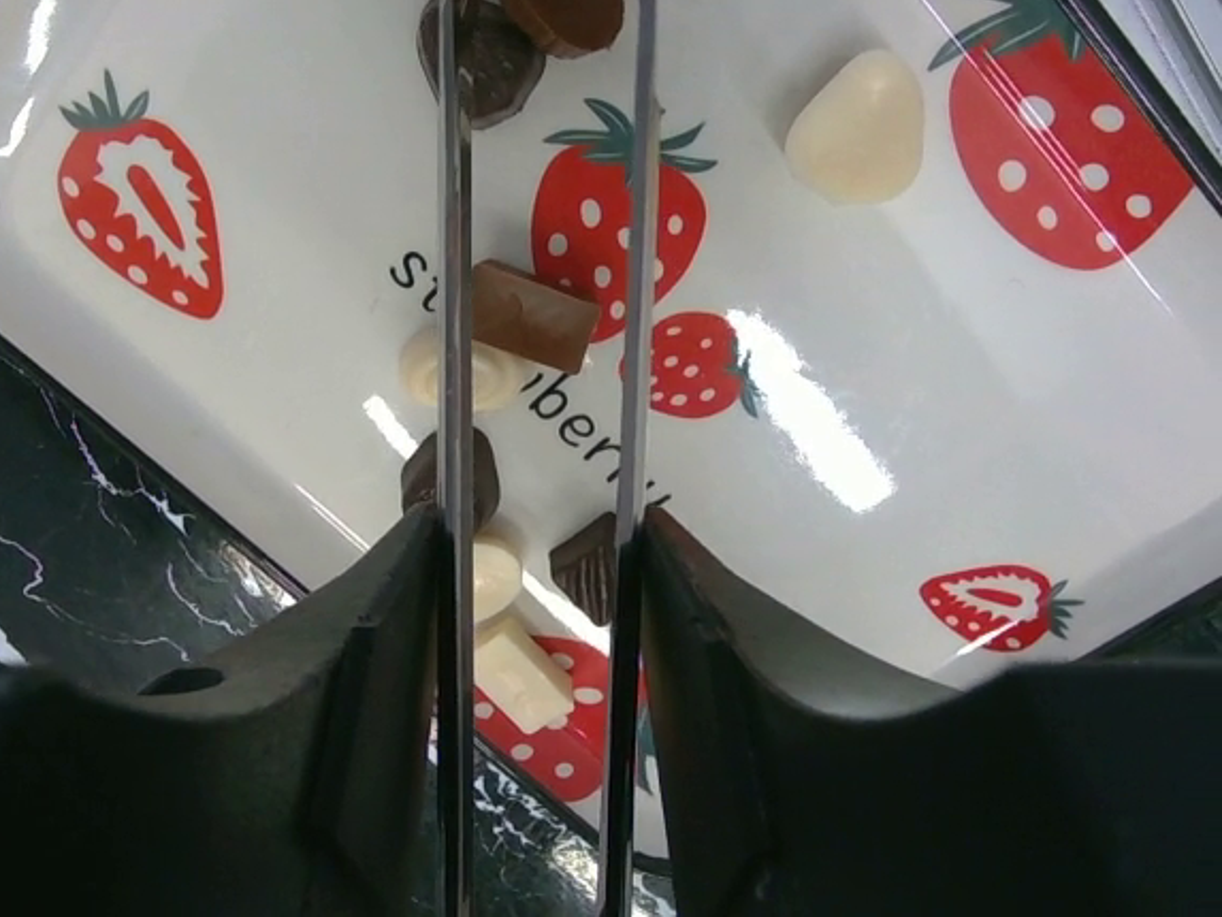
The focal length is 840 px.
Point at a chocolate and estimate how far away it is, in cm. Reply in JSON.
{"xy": [527, 318], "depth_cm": 22.3}
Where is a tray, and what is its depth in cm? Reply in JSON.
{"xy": [973, 474], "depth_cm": 24.2}
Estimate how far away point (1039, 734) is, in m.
0.033
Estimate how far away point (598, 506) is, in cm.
25.9
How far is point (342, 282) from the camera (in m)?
0.241
